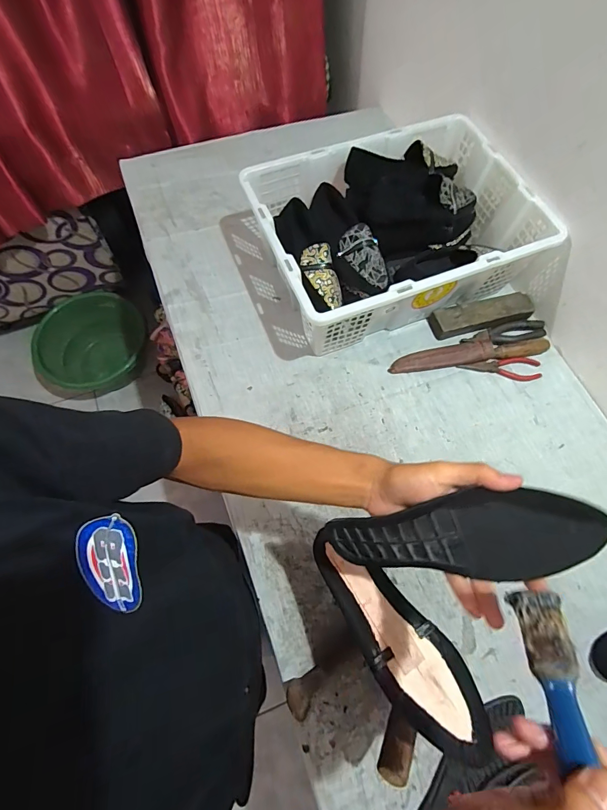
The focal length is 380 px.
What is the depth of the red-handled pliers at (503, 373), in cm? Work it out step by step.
Edges: (460, 366), (540, 366)
Physical span across the line of sight ≈ 15.1 cm
Span in the image = 540 − 460 = 80 px
Depth = focal length × physical span / span in the image = 380 × 15.1 / 80 = 71.7 cm
